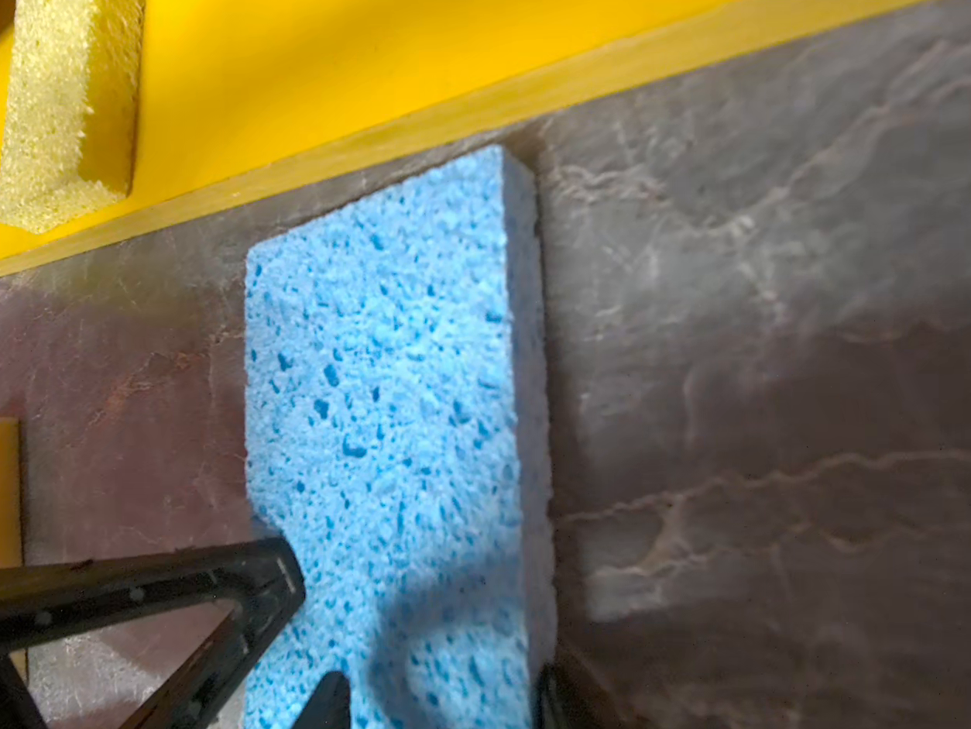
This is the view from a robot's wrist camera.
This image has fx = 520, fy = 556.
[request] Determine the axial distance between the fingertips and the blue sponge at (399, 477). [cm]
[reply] ~2.4 cm
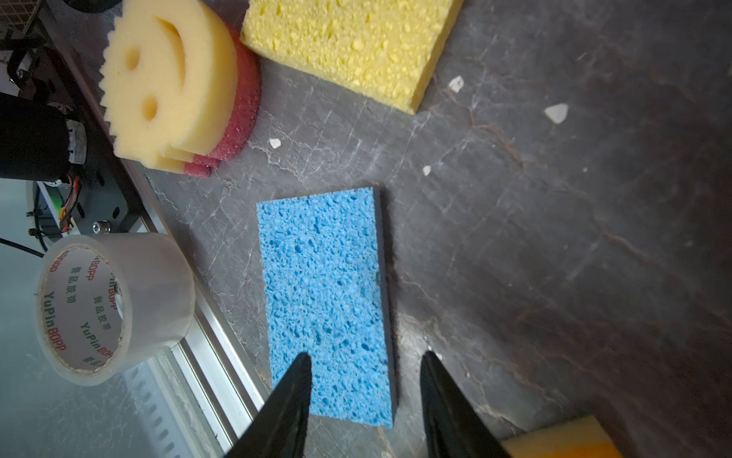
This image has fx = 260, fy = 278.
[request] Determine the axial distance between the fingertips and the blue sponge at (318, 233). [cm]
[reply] ~6.8 cm
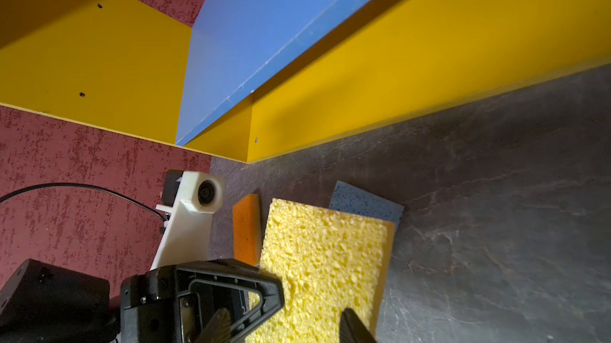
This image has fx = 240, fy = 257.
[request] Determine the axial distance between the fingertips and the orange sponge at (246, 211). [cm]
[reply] ~30.0 cm
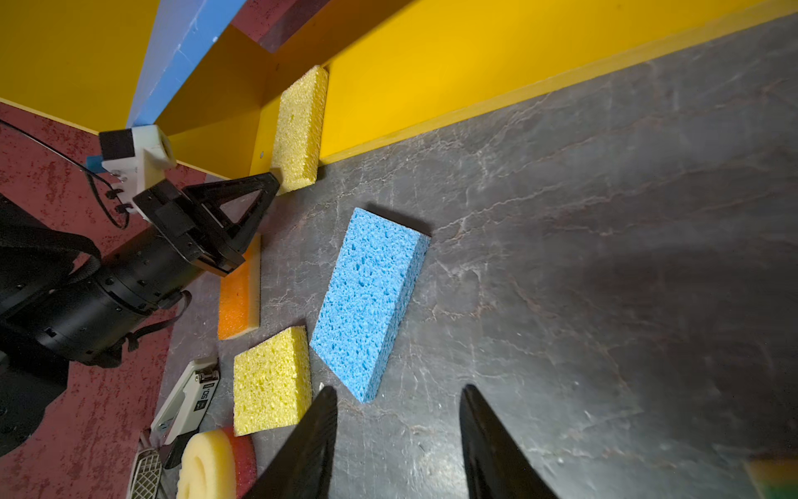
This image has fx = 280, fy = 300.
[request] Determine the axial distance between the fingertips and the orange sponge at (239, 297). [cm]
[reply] ~20.9 cm
